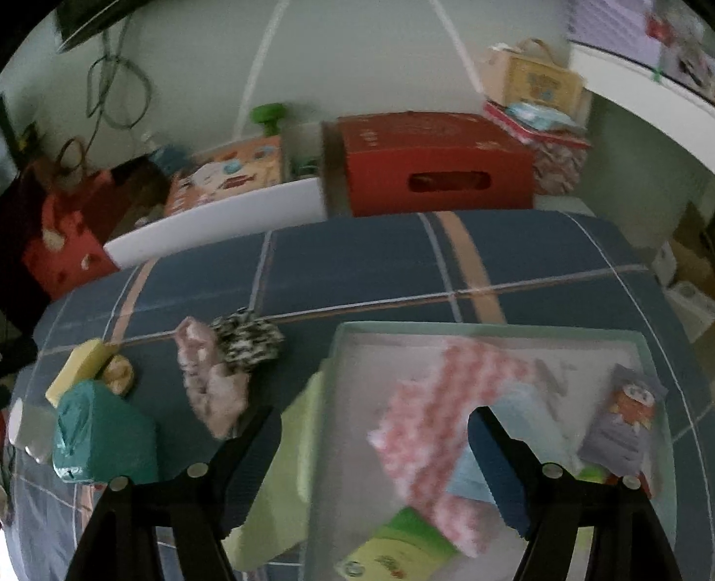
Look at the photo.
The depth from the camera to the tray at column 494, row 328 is 22.3 cm.
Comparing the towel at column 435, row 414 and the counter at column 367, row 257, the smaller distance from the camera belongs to the towel.
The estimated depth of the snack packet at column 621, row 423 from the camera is 15.4 cm.
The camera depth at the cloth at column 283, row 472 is 18.9 cm.
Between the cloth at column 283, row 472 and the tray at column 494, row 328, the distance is 19.9 cm.
